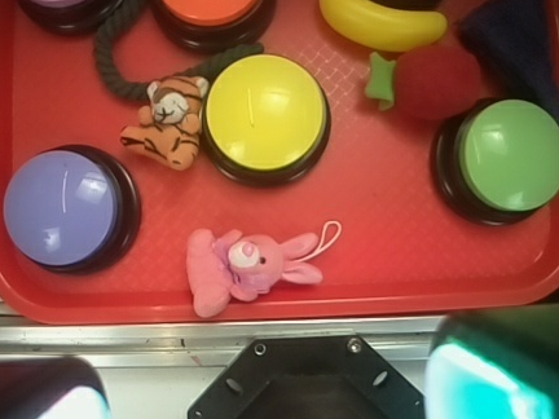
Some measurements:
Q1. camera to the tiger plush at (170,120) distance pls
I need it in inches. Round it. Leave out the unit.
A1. 10

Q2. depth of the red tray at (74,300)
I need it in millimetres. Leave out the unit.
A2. 279

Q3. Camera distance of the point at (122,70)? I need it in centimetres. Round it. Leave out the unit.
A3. 30

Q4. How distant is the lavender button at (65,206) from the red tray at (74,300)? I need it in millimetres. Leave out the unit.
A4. 68

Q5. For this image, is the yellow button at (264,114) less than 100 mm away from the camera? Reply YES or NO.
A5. NO

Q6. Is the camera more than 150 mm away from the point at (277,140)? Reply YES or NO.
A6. YES

